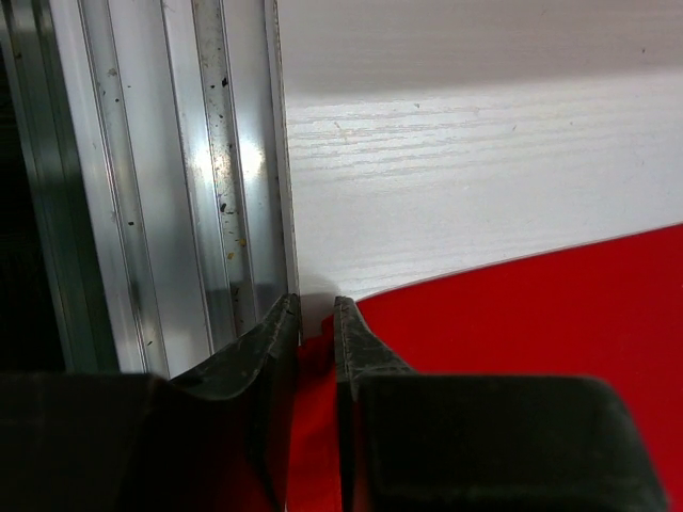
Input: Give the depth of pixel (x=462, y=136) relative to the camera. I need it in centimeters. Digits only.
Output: 15.4
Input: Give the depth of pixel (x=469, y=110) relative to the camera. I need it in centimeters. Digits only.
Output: 15.2
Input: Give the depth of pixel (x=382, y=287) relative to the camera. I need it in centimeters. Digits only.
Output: 15.7
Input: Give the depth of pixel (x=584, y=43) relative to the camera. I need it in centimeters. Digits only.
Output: 16.1
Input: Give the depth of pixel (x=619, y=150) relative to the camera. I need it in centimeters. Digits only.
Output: 17.8
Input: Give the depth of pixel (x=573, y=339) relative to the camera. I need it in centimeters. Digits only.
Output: 17.9
